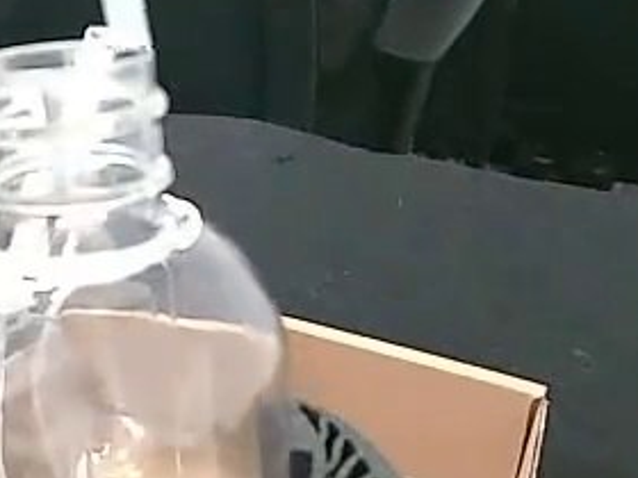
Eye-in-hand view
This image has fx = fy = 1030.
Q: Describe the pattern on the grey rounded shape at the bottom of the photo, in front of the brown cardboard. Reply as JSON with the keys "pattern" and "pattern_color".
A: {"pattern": "stripes", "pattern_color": "black"}
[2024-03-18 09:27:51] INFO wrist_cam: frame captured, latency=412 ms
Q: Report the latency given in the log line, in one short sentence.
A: The logged latency is 412 ms.
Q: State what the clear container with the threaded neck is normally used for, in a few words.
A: Holding liquids, such as drinks
Q: The spot at pixel (x=317, y=281) is how far from the box near (x=434, y=413)? (in centimeters)
A: 10.4
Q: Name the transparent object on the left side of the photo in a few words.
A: A clear plastic bottle
